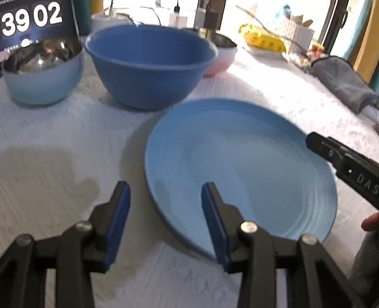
The straight-line distance between the tablet clock near x=17, y=25 and the large light blue plate near x=240, y=168 is 43.5 cm.
In the real scene, the light blue steel-lined bowl near x=43, y=72 and the surface at x=155, y=36 are separated by 17.8 cm, point to point.
The Euclidean distance from the surface at x=313, y=244 to the surface at x=284, y=233 measures 10.8 cm.
The segment joining the surface at x=297, y=222 and the surface at x=72, y=228 has a length of 18.6 cm.
The depth at the large light blue plate near x=240, y=168 is 21.4 cm.
In the real scene, the surface at x=310, y=129 and the surface at x=125, y=272 are separated by 33.9 cm, point to point.
